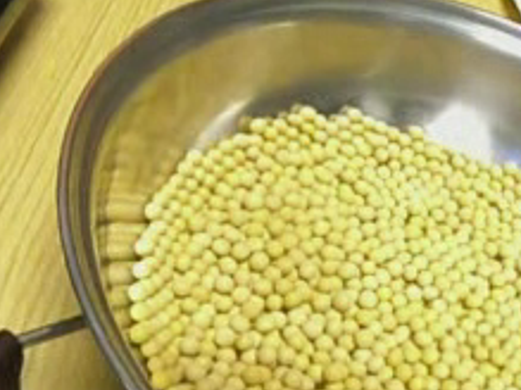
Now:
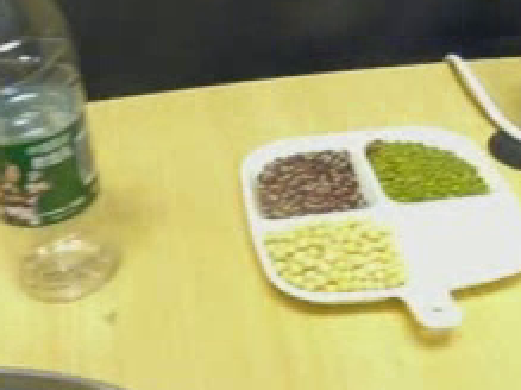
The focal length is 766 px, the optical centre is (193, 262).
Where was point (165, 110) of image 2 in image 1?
out of view
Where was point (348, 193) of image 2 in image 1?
out of view
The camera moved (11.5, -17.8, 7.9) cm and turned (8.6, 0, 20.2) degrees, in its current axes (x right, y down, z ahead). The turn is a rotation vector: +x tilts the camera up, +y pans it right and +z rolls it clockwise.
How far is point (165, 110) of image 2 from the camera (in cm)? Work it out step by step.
Match in image 1: out of view, so can't triangulate
Estimated depth ≈ 58.0 cm
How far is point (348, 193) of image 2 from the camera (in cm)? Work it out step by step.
Match in image 1: out of view, so can't triangulate
Estimated depth ≈ 44.6 cm
